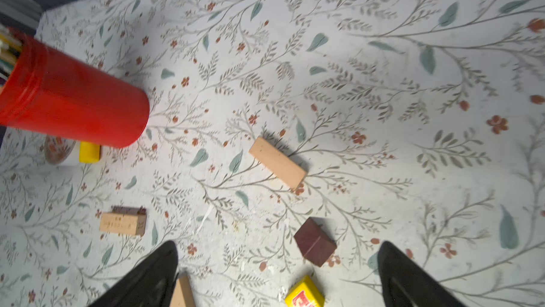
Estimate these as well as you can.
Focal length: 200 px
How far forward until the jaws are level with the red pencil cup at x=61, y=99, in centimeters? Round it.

18 cm

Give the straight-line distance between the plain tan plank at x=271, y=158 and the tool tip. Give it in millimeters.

157 mm

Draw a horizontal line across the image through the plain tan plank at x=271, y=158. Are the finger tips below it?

yes

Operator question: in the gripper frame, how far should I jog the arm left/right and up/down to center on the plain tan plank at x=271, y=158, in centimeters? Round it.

left by 1 cm; down by 5 cm

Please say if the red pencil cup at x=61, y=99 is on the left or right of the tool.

left

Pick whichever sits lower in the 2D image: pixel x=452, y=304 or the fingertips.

pixel x=452, y=304

